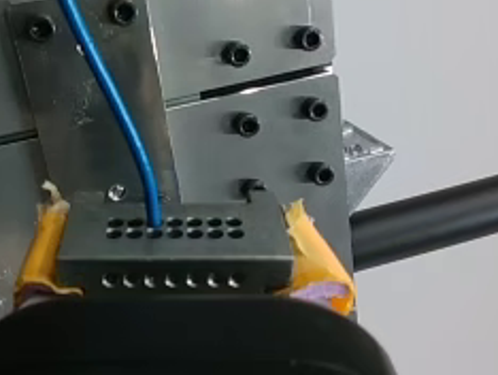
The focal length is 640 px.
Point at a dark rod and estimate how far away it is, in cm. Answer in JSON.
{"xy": [426, 222], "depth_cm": 33.4}
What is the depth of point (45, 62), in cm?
23.2
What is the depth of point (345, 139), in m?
0.31
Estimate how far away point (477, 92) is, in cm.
33.0
